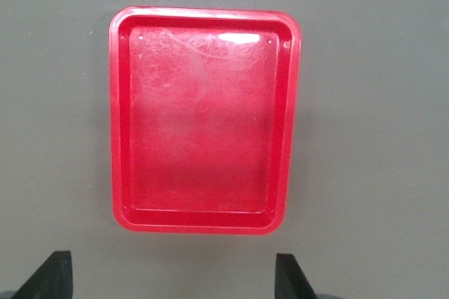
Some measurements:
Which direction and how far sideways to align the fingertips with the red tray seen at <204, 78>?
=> right: 0.8 in
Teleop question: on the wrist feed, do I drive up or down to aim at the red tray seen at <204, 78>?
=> up
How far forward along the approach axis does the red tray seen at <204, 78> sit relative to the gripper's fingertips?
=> about 14.3 in
